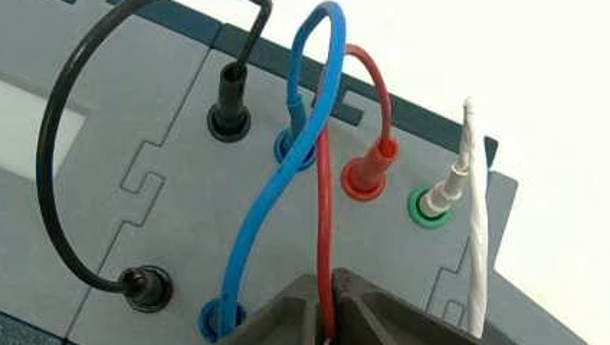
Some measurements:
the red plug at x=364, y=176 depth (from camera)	7in
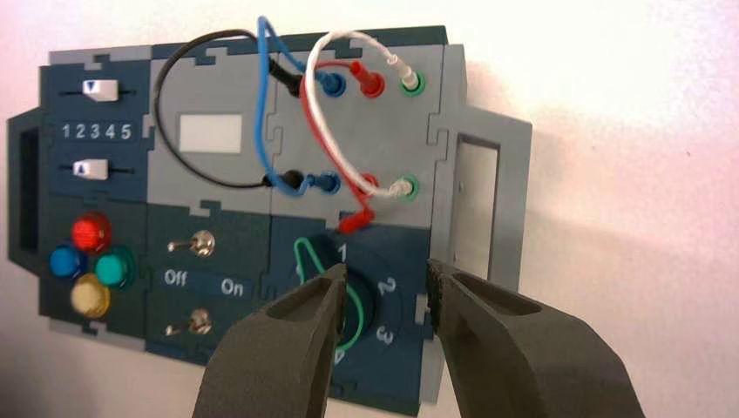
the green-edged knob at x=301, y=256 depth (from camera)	8in
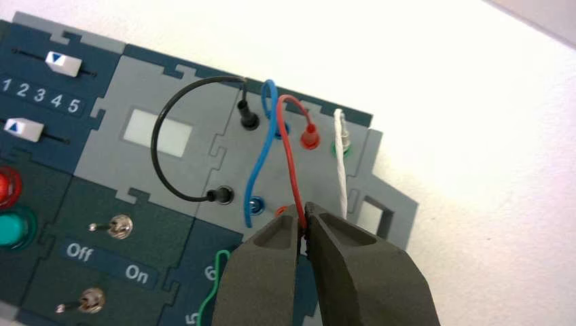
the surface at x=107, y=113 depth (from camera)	9in
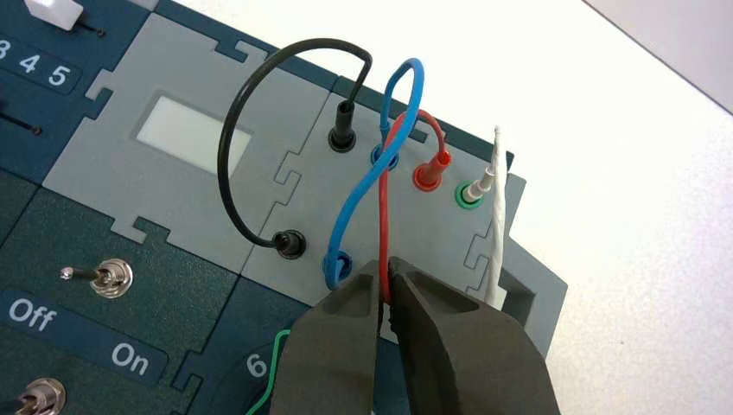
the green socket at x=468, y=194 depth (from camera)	7in
